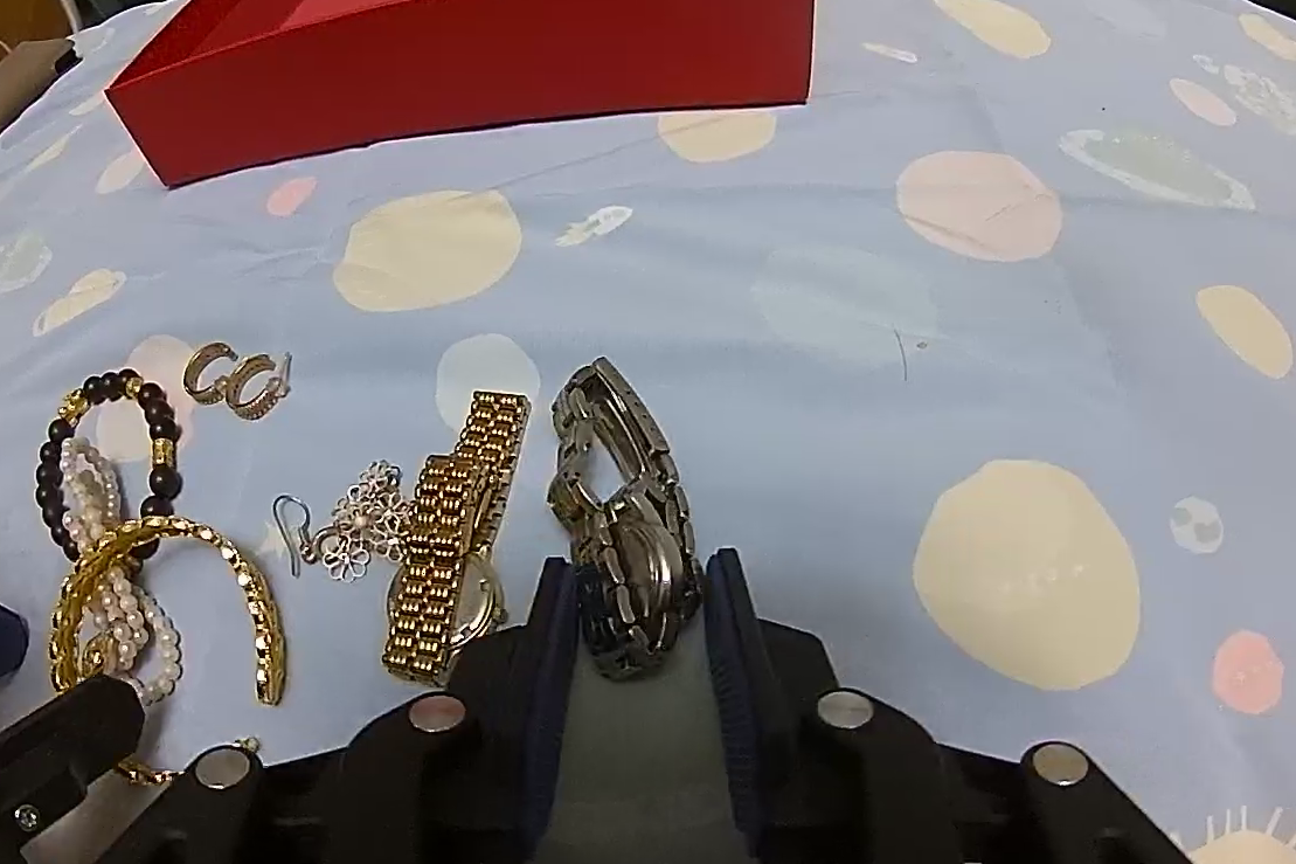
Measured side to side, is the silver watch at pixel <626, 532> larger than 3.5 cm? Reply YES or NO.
NO
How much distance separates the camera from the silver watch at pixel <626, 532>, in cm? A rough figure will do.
13 cm
